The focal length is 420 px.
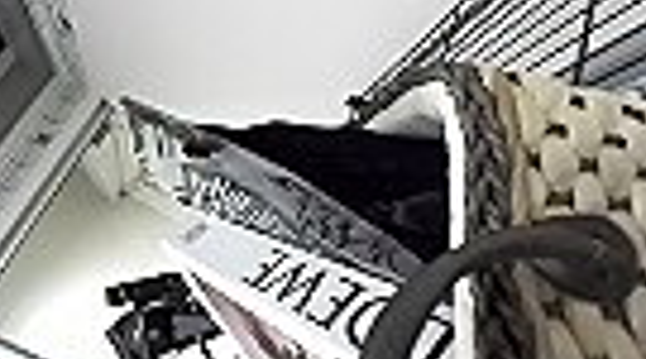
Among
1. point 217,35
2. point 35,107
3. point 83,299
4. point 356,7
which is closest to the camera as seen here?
point 356,7

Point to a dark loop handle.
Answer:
(523, 251)

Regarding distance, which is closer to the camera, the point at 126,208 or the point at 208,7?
the point at 208,7

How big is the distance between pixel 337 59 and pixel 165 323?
1.979 feet

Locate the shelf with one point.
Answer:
[619,11]

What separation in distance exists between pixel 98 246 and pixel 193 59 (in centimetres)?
194.7

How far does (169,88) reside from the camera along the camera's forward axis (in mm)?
1256

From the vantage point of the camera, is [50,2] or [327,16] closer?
[327,16]

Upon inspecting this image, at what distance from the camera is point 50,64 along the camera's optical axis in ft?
4.486

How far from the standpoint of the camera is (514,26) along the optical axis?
0.636 m

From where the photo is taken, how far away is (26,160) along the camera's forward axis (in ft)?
4.429

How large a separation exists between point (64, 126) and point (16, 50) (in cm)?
29.5

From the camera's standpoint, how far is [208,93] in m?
1.190

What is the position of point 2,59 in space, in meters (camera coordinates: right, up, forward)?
(-1.121, 0.419, 1.369)

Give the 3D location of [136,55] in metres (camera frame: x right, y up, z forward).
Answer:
(-0.533, 0.356, 1.153)

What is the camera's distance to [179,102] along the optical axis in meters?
1.315

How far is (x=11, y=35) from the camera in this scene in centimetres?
124.4

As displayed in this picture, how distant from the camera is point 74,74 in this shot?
4.615 ft

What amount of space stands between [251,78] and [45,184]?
0.880m
